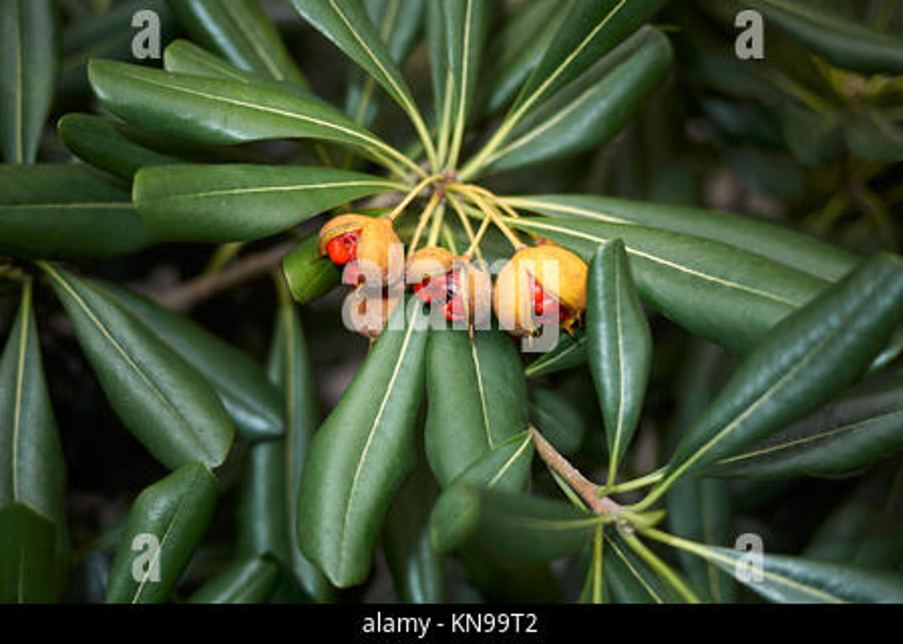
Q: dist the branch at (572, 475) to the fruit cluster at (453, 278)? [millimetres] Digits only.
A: 33
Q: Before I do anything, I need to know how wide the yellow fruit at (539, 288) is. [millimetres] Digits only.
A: 14
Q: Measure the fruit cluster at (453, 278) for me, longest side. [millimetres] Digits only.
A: 37
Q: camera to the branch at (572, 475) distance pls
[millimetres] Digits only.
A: 182
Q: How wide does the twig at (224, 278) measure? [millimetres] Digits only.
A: 3
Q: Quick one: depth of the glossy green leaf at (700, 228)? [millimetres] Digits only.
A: 197
